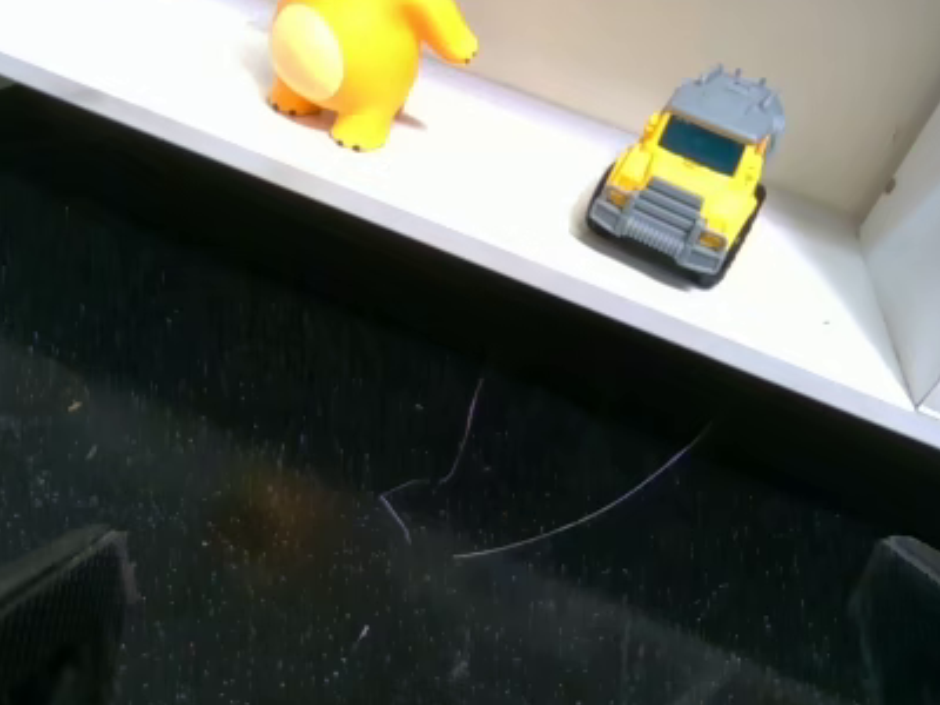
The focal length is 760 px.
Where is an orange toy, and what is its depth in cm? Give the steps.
Position in the image: (360, 22)
Edge pixels: (271, 39), (475, 39)
Size in the image = 475 − 271 = 204 px
Real size ≈ 8.6 cm
Distance from the camera = focal length × real size ÷ size in the image = 760 × 8.6 ÷ 204 = 32.0 cm
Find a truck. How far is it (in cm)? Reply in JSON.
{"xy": [689, 156], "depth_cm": 29.8}
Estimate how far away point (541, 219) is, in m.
0.331
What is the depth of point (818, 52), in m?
0.396
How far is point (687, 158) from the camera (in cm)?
29.8
